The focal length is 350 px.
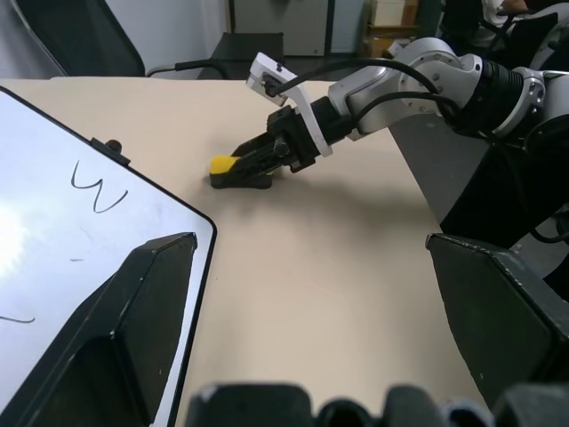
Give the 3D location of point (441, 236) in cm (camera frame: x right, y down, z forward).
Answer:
(4.5, 0.6, 10.0)

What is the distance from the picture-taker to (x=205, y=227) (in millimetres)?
342

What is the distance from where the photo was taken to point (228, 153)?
1.512ft

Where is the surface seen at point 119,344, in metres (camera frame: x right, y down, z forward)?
(-0.028, 0.022, 0.059)

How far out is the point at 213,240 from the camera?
339 millimetres

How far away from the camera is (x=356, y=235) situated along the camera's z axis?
0.351m

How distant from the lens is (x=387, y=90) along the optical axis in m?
0.316

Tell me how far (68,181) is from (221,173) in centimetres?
17.6

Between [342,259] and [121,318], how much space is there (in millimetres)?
281

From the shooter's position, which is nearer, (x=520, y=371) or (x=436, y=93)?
(x=520, y=371)

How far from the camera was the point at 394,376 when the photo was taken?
24.1cm

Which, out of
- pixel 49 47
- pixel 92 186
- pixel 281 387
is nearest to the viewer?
pixel 281 387

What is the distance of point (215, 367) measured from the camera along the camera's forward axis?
242 mm

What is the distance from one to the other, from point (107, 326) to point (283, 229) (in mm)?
297

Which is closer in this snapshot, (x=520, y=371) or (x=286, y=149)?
(x=520, y=371)

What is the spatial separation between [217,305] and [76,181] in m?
0.139

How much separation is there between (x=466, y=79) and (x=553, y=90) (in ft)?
0.258

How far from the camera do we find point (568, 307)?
0.063 meters

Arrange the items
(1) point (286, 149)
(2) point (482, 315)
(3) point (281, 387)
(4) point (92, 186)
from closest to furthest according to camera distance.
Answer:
(3) point (281, 387), (2) point (482, 315), (4) point (92, 186), (1) point (286, 149)

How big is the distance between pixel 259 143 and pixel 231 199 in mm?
69

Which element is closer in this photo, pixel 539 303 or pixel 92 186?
pixel 539 303

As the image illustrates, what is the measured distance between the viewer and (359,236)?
350mm

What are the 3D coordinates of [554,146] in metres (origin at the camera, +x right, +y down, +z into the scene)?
(0.234, -0.060, 0.300)
